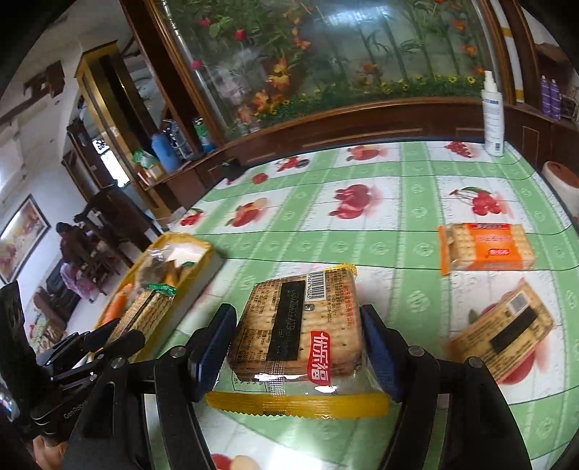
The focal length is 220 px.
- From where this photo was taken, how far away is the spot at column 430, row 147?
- 0.364 metres.
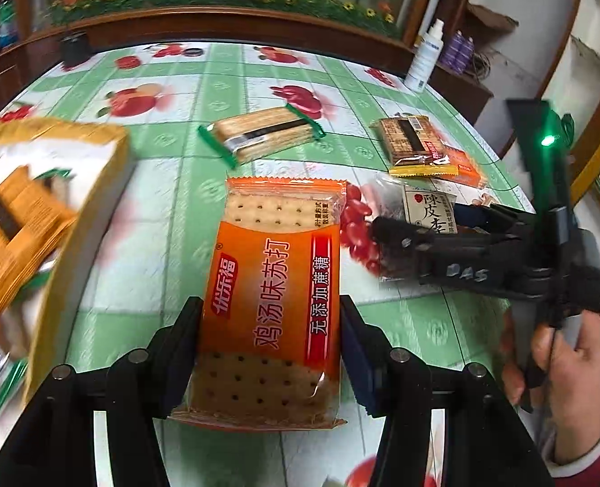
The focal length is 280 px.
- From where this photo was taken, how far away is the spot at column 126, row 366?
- 0.061 metres.
